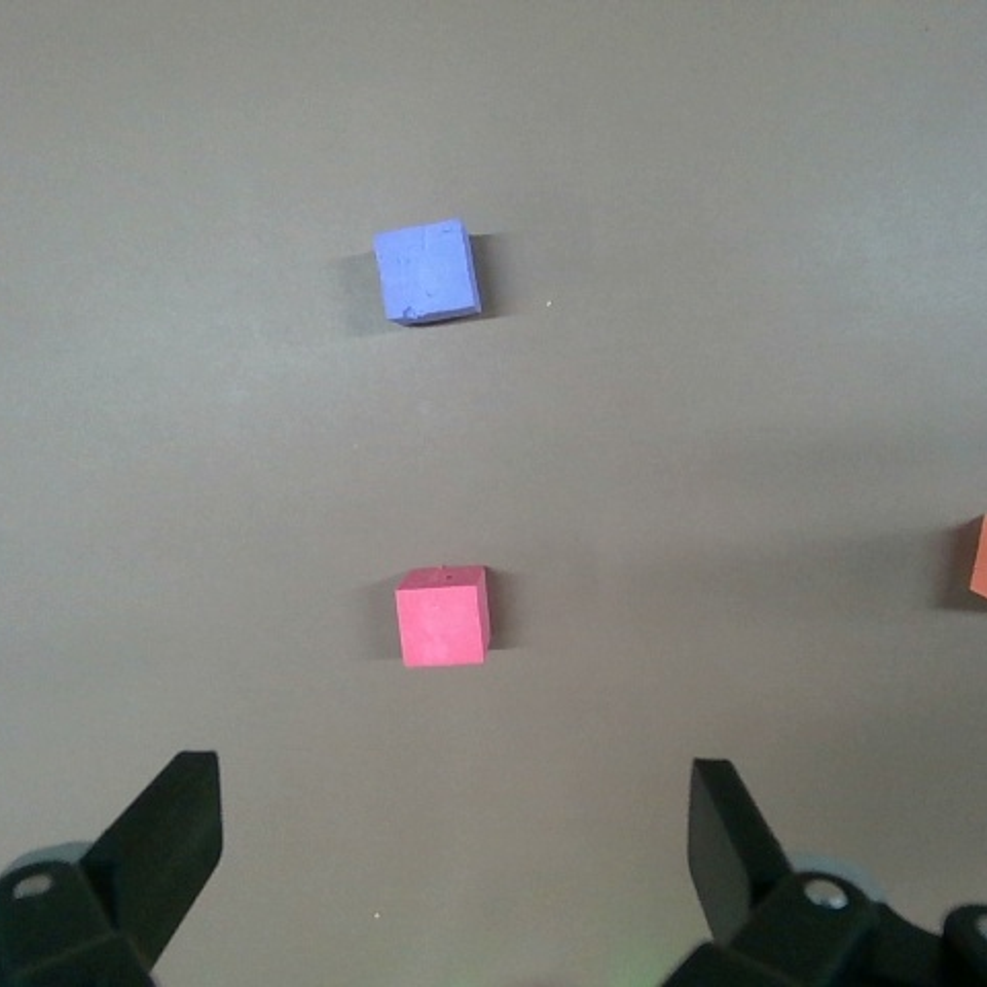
Query: Sweeping left in the camera image, does the gripper travel away from or toward the purple-blue cube at x=428, y=278?
Result: toward
Query: If someone viewed this photo upside down, would the pinkish-red cube at x=443, y=601 look lower than the purple-blue cube at x=428, y=278 to them?
Result: no
